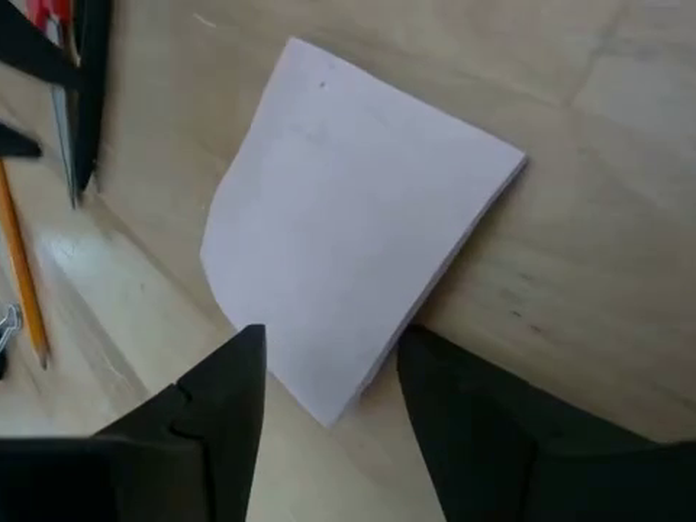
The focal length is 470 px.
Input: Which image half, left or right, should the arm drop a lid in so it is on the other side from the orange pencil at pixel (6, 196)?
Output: right
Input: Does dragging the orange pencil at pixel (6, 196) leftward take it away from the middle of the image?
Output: yes
